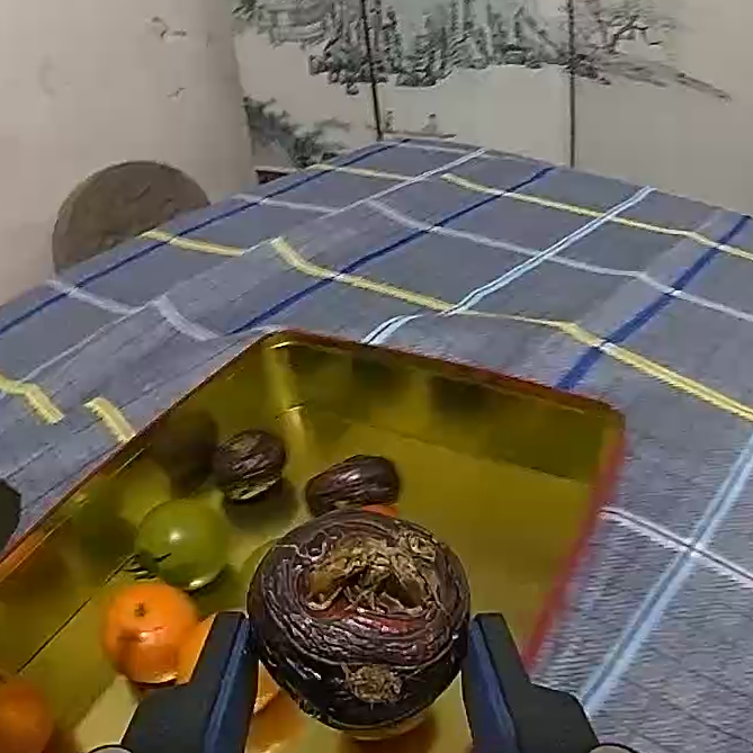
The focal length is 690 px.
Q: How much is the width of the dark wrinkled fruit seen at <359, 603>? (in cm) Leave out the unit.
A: 3.8
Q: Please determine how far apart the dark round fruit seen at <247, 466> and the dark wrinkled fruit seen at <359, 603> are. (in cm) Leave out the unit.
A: 19.5
